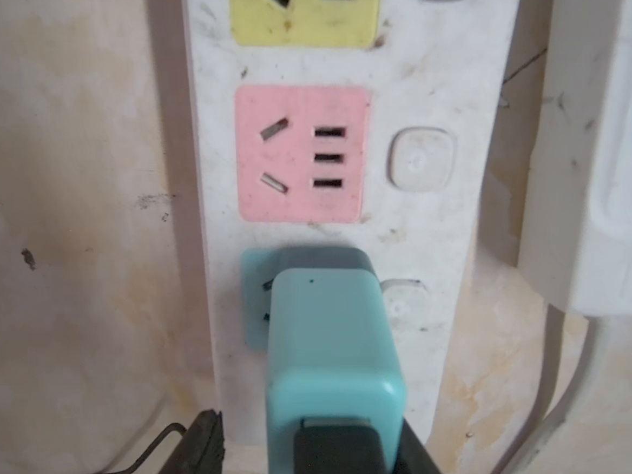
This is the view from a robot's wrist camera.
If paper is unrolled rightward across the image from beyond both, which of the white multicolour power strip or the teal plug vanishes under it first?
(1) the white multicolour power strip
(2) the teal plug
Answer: 2
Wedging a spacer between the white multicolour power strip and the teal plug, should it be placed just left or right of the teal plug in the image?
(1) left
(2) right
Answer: 2
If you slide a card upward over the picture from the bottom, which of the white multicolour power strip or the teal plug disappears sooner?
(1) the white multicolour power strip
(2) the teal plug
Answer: 2
